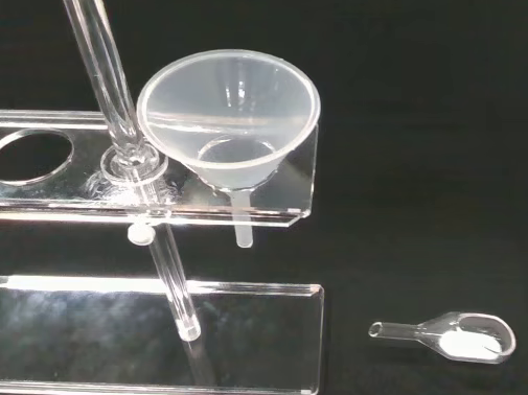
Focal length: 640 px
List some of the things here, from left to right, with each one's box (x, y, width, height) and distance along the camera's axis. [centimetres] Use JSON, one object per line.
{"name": "translucent plastic funnel", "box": [137, 50, 183, 175], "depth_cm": 35.1}
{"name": "clear glass scoop", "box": [368, 312, 148, 52], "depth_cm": 47.6}

